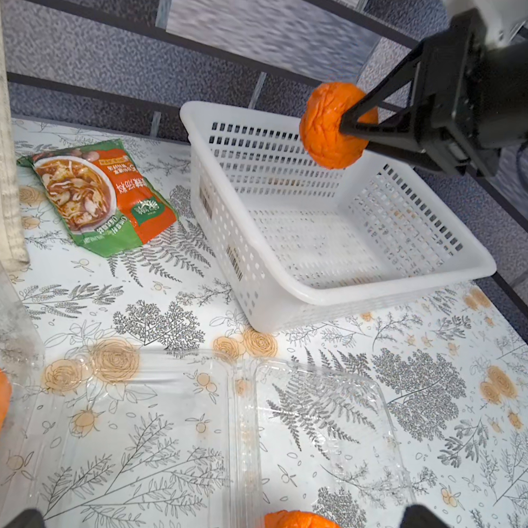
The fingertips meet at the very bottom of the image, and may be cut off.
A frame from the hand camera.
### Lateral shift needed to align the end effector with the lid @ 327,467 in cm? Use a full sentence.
The left/right displacement of the lid @ 327,467 relative to the tool tip is 9.4 centimeters to the right.

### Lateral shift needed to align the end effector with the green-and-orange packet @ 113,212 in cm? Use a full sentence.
The left/right displacement of the green-and-orange packet @ 113,212 relative to the tool tip is 11.1 centimeters to the left.

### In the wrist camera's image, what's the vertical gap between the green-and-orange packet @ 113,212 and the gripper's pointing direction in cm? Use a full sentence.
To bring the jaws onto the green-and-orange packet @ 113,212 vertically in the wrist view, the gripper should travel 0.4 centimeters up.

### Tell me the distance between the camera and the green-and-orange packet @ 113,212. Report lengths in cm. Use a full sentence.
The green-and-orange packet @ 113,212 appears at a camera distance of 38.8 centimeters.

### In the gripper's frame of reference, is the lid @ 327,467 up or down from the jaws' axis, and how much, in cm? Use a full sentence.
The gripper's vertical error to the lid @ 327,467, expressed in its own frame, is 16.6 centimeters down.

